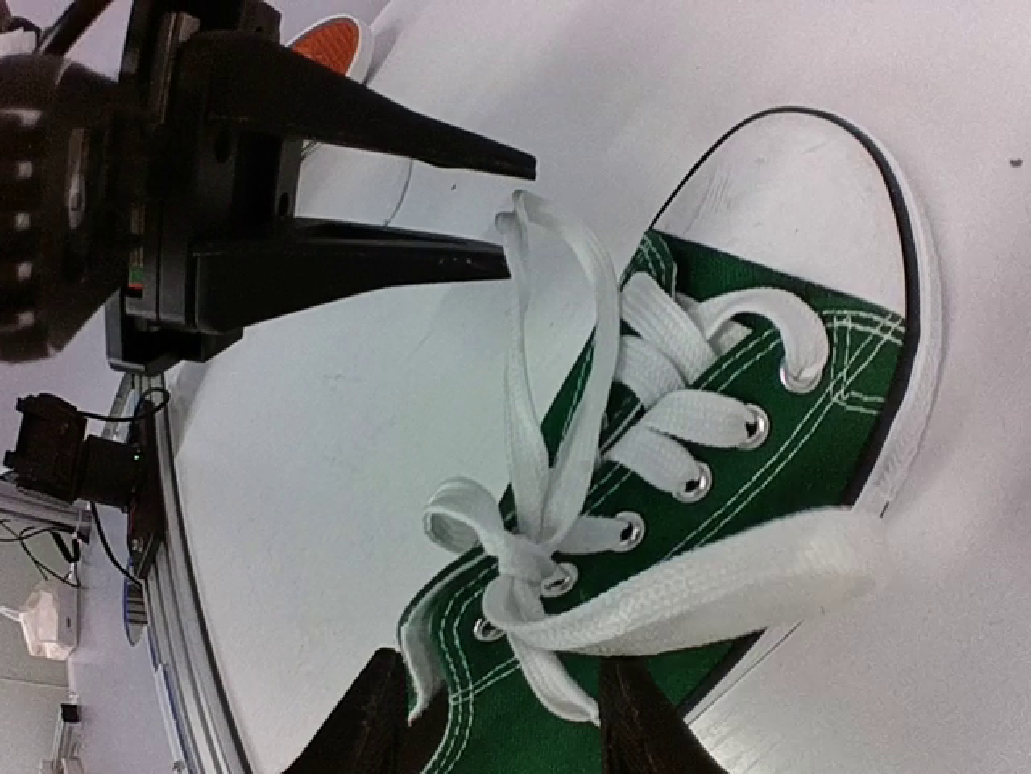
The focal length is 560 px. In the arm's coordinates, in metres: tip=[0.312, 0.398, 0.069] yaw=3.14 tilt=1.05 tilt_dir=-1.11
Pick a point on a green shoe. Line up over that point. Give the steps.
Green shoe: at (706, 482)
Going straight down, the gripper lands at: (536, 663)
Gap right in the picture ≈ 0.030 m
Gap up in the picture ≈ 0.036 m
Picture right, in the arm's axes = (cos(yaw), sin(yaw)) = (cos(3.14), sin(3.14)) = (-1.000, 0.002)
Picture up, in the arm's axes = (-sin(yaw), cos(yaw)) = (-0.002, -1.000)
Move = gap right · picture right + gap up · picture up = 0.030 · (-1.000, 0.002) + 0.036 · (-0.002, -1.000) = (-0.030, -0.036) m
Target = tip + move = (0.312, 0.398) + (-0.030, -0.036) = (0.282, 0.362) m
Length of the move = √((-0.030)² + (-0.036)²) = 0.047 m
Already lined up (within 0.02 m)? 0.047 ≥ 0.02, so no
